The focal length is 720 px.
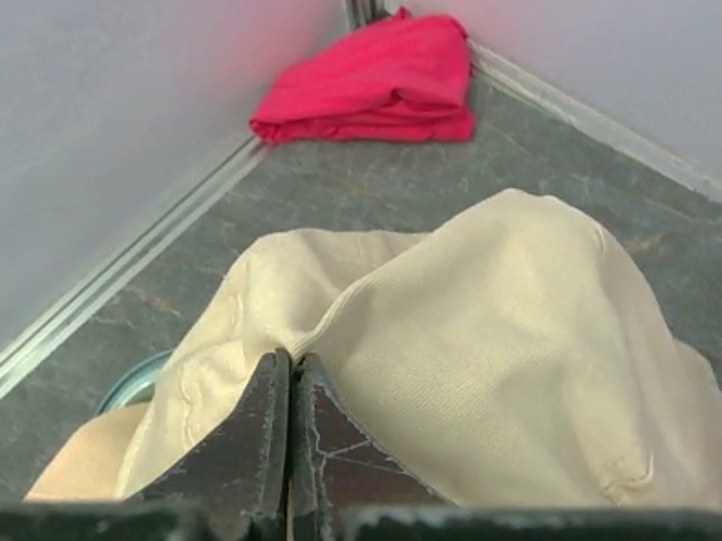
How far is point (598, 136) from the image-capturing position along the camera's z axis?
0.673 meters

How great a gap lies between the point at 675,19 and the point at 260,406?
54.6cm

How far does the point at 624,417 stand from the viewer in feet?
0.560

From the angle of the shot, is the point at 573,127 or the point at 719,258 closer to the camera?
the point at 719,258

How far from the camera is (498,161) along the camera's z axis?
67.6 cm

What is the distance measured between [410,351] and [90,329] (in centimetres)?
54.1

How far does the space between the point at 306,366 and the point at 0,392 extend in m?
0.589

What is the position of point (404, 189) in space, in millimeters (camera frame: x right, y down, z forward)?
(40, -75, 673)

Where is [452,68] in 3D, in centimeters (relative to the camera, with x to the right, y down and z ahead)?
(8.6, -19.3, 69.8)

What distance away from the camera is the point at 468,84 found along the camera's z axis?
72.9cm

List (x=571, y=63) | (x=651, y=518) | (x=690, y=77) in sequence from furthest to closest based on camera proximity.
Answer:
(x=571, y=63) > (x=690, y=77) > (x=651, y=518)

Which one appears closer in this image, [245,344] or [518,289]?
[245,344]

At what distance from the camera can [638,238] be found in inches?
24.24

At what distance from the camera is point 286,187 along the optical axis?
692 mm

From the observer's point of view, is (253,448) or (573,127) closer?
(253,448)

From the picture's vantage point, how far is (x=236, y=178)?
708 millimetres

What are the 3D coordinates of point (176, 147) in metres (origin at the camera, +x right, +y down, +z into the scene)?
(-0.188, -0.125, 0.718)

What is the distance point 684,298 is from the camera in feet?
1.914

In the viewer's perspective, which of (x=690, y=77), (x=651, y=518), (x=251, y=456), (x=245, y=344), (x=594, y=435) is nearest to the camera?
(x=651, y=518)

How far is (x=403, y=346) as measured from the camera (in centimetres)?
16.5

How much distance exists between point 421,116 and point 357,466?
61.8 cm

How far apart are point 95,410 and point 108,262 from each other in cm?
17.1

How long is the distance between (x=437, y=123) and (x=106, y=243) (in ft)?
1.153
